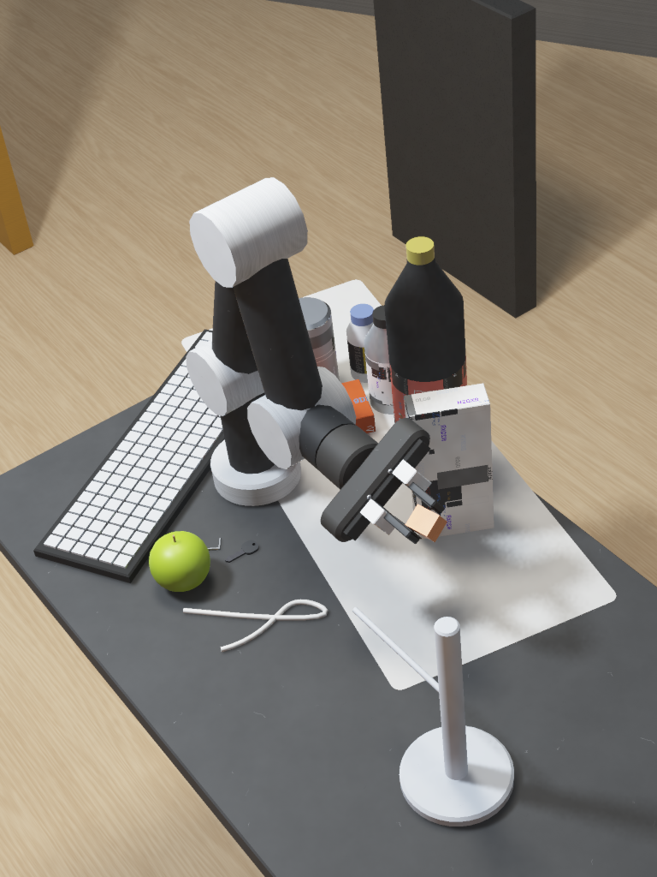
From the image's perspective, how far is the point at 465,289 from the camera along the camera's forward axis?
3236 millimetres

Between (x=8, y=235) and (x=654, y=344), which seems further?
(x=8, y=235)

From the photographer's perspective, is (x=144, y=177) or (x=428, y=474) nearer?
(x=428, y=474)

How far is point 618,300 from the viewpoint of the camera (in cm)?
315.7

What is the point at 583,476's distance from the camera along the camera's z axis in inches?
109.18

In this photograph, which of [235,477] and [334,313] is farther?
[334,313]

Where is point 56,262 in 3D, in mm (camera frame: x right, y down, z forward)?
(-643, -415, 3469)

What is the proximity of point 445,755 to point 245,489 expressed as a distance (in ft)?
1.492

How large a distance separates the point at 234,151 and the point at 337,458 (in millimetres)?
2377

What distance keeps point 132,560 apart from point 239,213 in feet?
1.502

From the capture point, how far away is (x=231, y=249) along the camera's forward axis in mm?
1430

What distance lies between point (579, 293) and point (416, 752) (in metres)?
1.896

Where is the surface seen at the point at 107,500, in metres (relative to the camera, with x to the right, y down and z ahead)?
(-0.265, 0.074, 1.764)

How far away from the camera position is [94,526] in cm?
173.2

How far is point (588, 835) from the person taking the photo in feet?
4.547

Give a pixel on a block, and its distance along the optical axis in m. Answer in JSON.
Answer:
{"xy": [426, 522], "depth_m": 1.458}

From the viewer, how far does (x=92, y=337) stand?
3.241 metres

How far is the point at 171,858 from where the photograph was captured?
2.250m
